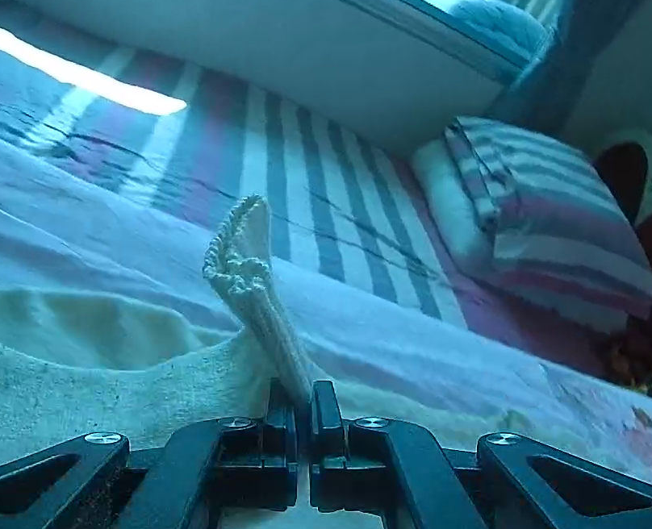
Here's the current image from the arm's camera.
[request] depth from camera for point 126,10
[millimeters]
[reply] approximately 1603 mm
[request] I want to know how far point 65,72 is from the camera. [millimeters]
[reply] approximately 1244 mm
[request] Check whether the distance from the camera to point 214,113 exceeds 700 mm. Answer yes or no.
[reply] yes
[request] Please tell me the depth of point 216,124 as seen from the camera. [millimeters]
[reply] approximately 1400 mm
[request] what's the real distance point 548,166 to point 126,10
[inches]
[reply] approximately 49.8 in
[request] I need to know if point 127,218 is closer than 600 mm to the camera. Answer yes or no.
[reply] yes
